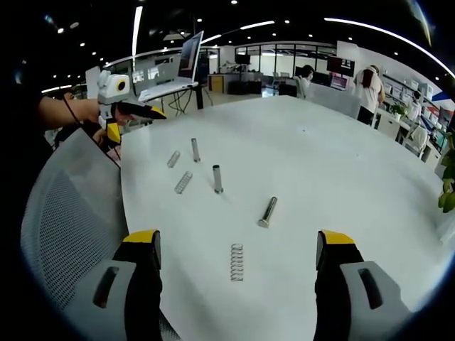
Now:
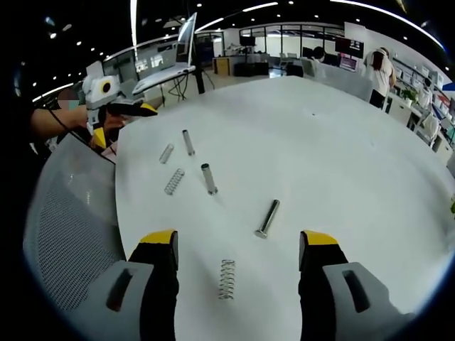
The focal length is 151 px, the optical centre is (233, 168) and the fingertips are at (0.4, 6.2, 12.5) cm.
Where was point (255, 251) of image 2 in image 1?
[258, 238]
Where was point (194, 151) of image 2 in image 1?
[199, 158]
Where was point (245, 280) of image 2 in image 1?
[252, 263]
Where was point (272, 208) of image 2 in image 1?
[271, 204]
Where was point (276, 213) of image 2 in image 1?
[274, 207]
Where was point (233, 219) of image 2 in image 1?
[238, 212]
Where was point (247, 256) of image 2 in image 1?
[251, 242]
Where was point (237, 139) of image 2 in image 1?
[238, 149]
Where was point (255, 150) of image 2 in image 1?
[254, 159]
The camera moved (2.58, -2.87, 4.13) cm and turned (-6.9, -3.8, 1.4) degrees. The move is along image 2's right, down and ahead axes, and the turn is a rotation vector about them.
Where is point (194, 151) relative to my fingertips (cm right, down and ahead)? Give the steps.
In image 1: (199, 158)
Lens distortion: small
Without the rotation = (199, 158) rotated by (6.9, 3.8, -1.4) degrees = (209, 140)
Shift in x = 209 − 194 = 15 px
Pixels from centre = 209 − 233 = -24 px
Depth = (focal length × move right − pixels from centre × move ahead) / shift = (151 × 2.58 − (-24) × 4.13) / 15 = (389.58 − (-99.12)) / 15 = 488.7 / 15 = 32.6 cm
Right of the camera ≈ -8.8 cm
Down from the camera ≈ -3.7 cm
From the fingertips = (right, down, depth) − fingertips = (-8.8, -3.7, 32.6) − (0.4, 6.2, 12.5) = (-9.2, -9.9, 20.1) cm
Would closing now pinch that exact spot? no
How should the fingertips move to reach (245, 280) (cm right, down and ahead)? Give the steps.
In image 1: (252, 263)
Lens distortion: too large to triangulate
Depth ≈ 14.1 cm
Right of the camera ≈ 1.4 cm
Down from the camera ≈ 13.3 cm
From the fingertips = (right, down, depth) − fingertips = (1.4, 13.3, 14.1) − (0.4, 6.2, 12.5) = (1.0, 7.1, 1.6) cm
Would closing now pinch that exact spot? no
